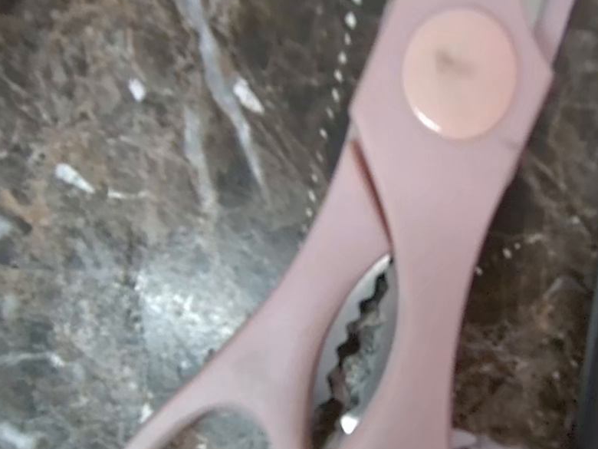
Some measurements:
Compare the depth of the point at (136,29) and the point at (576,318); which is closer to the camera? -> The point at (576,318)
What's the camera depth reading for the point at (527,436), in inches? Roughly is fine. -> Approximately 3 in
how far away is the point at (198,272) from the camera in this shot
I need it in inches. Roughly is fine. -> Approximately 4 in
